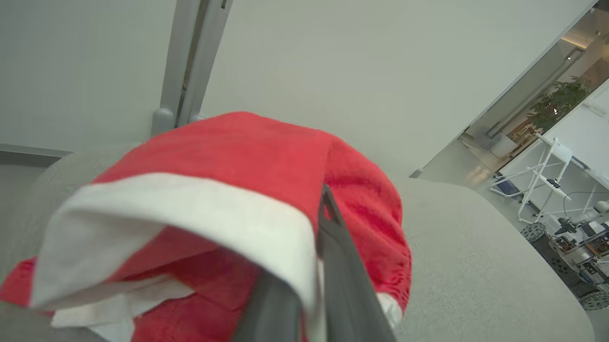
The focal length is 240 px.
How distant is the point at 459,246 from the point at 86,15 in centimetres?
73.5

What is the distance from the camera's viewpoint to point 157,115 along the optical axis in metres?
0.50

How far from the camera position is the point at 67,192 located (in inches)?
7.70

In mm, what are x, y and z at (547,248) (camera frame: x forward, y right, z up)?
(1690, 1853, -596)

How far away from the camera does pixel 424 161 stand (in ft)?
3.45

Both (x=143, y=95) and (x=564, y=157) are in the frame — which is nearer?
(x=143, y=95)

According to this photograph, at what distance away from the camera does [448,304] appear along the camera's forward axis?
0.936 feet

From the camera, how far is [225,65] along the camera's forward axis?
1.599 ft

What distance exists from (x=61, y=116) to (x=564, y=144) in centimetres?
416.0

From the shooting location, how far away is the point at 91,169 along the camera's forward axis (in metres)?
0.22

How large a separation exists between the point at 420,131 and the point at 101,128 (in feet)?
3.15

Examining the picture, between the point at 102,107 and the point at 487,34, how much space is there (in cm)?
98.7

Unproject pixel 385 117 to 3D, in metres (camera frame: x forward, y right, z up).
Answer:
(0.756, 0.263, 0.171)

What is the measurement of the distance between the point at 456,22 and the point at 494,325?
0.67 m

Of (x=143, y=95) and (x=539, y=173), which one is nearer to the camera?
(x=143, y=95)

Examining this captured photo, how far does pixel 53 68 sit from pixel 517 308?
2.904ft

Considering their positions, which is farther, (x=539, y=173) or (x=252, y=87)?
(x=539, y=173)

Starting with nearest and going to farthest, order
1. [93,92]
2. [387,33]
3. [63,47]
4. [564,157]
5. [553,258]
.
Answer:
[63,47] → [93,92] → [387,33] → [553,258] → [564,157]

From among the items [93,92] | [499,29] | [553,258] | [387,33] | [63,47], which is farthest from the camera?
[553,258]

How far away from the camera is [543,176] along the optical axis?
258.5cm

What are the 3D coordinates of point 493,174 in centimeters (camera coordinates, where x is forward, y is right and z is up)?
(336.9, 278.5, -5.5)

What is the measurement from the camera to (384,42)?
1.849 feet

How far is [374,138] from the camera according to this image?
2.693 ft
